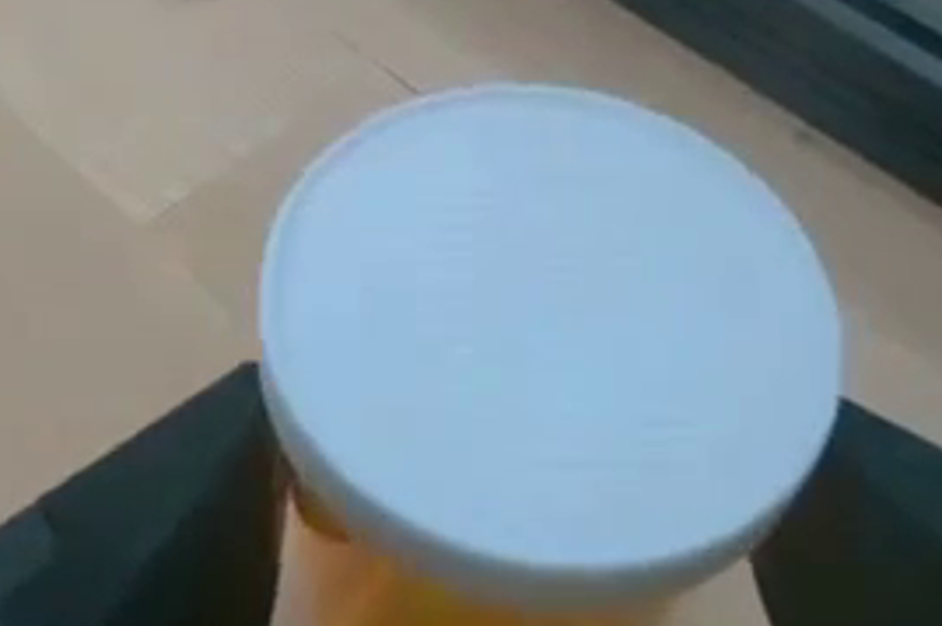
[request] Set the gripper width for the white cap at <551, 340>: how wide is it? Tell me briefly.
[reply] 1.7 in, roughly.
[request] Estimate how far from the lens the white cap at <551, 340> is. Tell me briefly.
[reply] 3.4 in or so.
